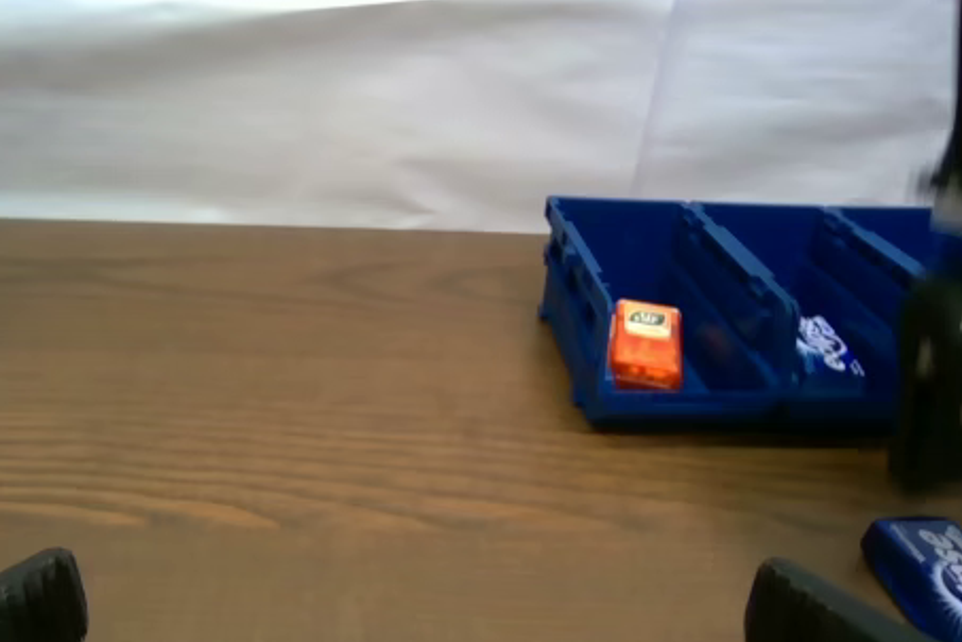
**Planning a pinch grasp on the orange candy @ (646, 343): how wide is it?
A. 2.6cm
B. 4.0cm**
B.

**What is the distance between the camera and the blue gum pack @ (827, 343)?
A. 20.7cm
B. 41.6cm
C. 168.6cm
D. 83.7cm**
B.

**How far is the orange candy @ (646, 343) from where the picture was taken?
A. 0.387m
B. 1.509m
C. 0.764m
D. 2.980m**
A.

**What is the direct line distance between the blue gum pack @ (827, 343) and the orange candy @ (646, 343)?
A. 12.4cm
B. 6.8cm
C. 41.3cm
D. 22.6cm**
A.

